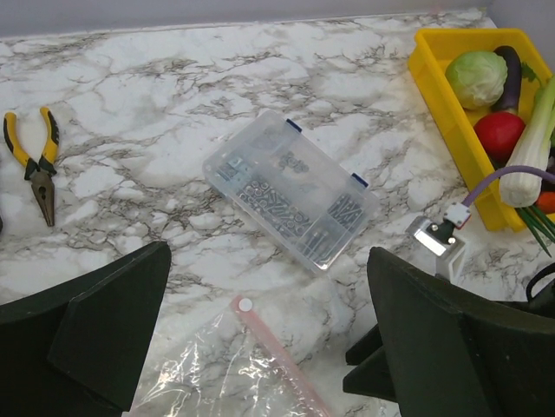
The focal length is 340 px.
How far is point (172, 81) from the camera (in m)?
0.508
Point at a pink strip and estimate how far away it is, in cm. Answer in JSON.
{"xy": [310, 399], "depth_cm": 37.8}
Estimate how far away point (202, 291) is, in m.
0.399
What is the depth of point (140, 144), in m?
0.457
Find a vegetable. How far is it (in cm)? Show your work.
Location: (477, 74)
Edge pixels: (466, 52), (493, 103)
Span in pixels = sqrt((493 - 466)^2 + (103 - 52)^2) = 58 px
Actual span ≈ 9.5 cm
Depth = focal length * actual span / span in pixels = 340 * 9.5 / 58 = 55.7 cm
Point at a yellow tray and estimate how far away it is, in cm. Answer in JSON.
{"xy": [438, 45], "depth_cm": 61.0}
